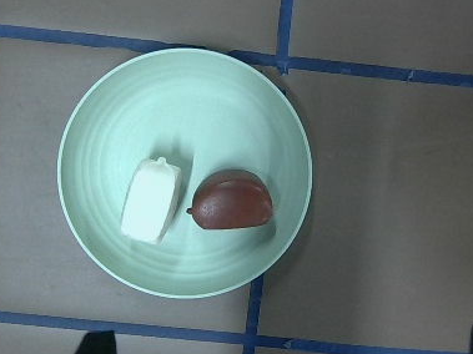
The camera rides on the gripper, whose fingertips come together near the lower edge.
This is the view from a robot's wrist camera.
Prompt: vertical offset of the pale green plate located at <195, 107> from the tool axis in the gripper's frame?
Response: up: 0.046 meters

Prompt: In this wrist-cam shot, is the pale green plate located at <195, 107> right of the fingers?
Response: nope

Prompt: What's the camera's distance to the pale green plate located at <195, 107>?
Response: 0.476 meters

